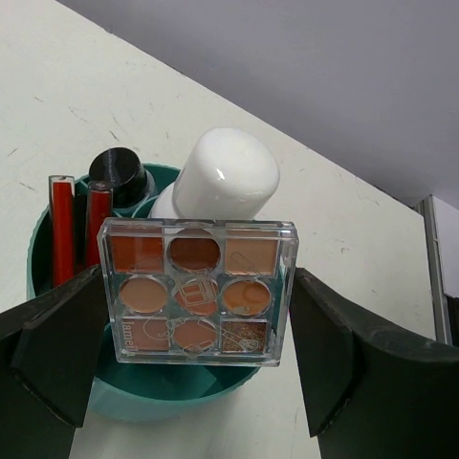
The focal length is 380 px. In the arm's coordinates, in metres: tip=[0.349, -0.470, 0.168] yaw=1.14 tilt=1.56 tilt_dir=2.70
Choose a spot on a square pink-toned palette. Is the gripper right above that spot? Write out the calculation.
Square pink-toned palette: pixel (195, 293)
Going straight down, the gripper lands at: (198, 275)
Gap right in the image ≈ -0.003 m
Gap up in the image ≈ -0.010 m
Image right, in the arm's axes = (cos(yaw), sin(yaw)) = (cos(1.14), sin(1.14)) = (0.418, 0.909)
Image up, in the arm's axes = (-sin(yaw), cos(yaw)) = (-0.909, 0.418)
Move = gap right · image right + gap up · image up = -0.003 · (0.418, 0.909) + (-0.010) · (-0.909, 0.418) = (0.008, -0.007) m
Goal = tip + move = (0.349, -0.470) + (0.008, -0.007) = (0.357, -0.477) m
Length of the move = √(0.008² + (-0.007)²) = 0.011 m
Lined up (within 0.02 m)? 0.011 < 0.02, so yes
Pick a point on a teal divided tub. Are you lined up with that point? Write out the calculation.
Teal divided tub: pixel (152, 403)
Going straight down, the gripper lands at: (198, 275)
Gap right in the image ≈ 0.001 m
Gap up in the image ≈ -0.035 m
Image right, in the arm's axes = (cos(yaw), sin(yaw)) = (cos(1.14), sin(1.14)) = (0.418, 0.909)
Image up, in the arm's axes = (-sin(yaw), cos(yaw)) = (-0.909, 0.418)
Move = gap right · image right + gap up · image up = 0.001 · (0.418, 0.909) + (-0.035) · (-0.909, 0.418) = (0.032, -0.014) m
Goal = tip + move = (0.349, -0.470) + (0.032, -0.014) = (0.381, -0.484) m
Length of the move = √(0.032² + (-0.014)²) = 0.035 m
Lined up (within 0.02 m)? 0.035 ≥ 0.02, so no
